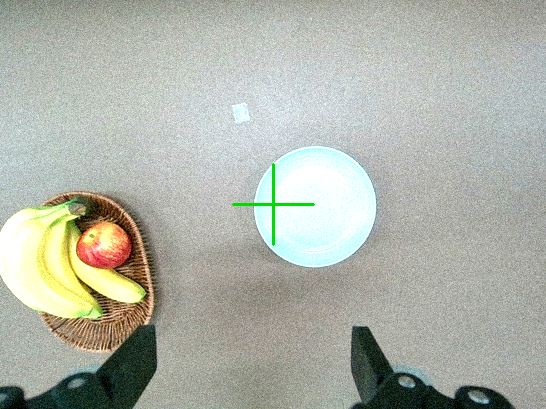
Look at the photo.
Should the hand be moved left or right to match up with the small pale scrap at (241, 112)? I'm going with left.
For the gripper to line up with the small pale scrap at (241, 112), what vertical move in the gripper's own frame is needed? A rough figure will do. That's 0.19 meters up, gripper frame.
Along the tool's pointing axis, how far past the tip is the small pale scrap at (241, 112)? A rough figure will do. Around 0.40 meters to go.
